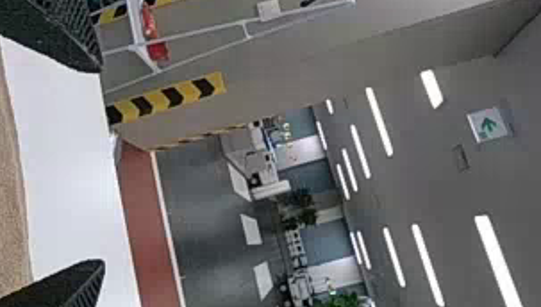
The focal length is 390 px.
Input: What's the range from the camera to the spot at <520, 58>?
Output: About 263.8 cm
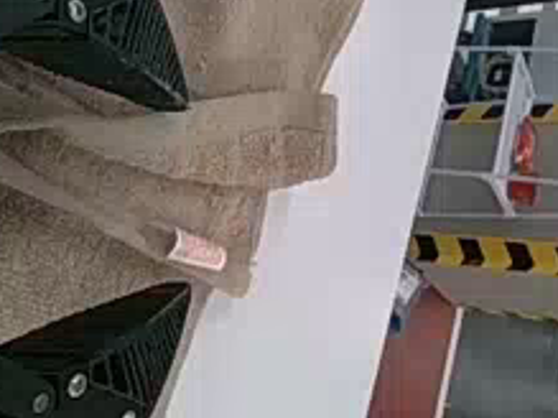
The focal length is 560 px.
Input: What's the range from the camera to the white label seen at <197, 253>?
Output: About 23.3 cm
